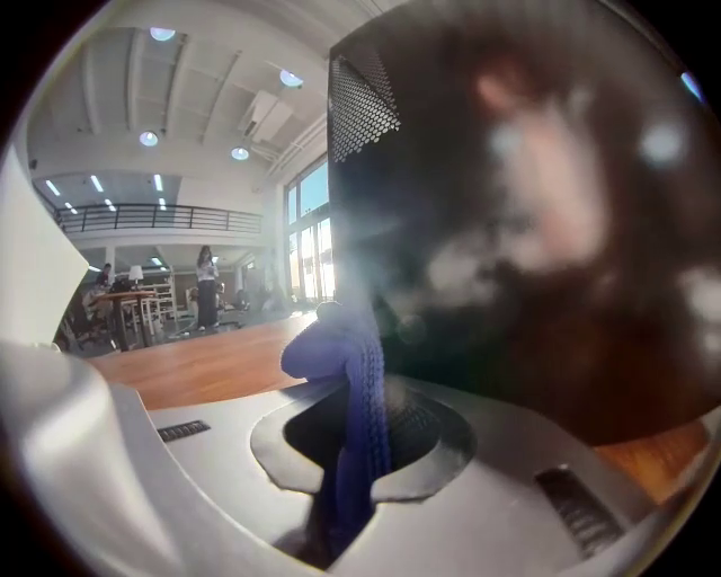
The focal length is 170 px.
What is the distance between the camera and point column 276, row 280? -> Roughly 5.71 m from the viewpoint.
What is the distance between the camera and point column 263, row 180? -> Roughly 5.21 m from the viewpoint.
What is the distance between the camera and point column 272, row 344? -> Roughly 0.43 m from the viewpoint.
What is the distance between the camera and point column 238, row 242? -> Roughly 5.19 m from the viewpoint.
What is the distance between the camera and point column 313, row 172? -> Roughly 4.59 m from the viewpoint.
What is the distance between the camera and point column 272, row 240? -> Roughly 5.71 m from the viewpoint.
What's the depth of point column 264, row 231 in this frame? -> Somewhere near 5.91 m.
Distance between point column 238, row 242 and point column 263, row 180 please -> It's about 2.54 m.
